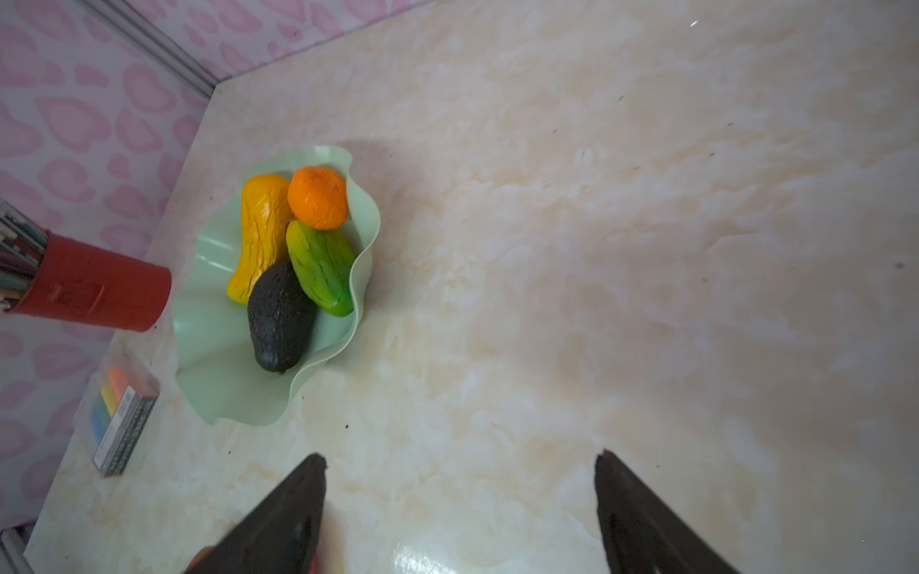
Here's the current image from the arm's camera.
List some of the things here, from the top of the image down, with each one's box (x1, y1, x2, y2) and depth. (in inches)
light green bowl: [173, 145, 381, 426], 10.8 in
orange fruit: [288, 166, 348, 230], 9.9 in
yellow butternut squash: [227, 174, 294, 305], 11.0 in
black avocado: [247, 259, 318, 373], 10.6 in
clear plastic box: [74, 346, 160, 477], 15.3 in

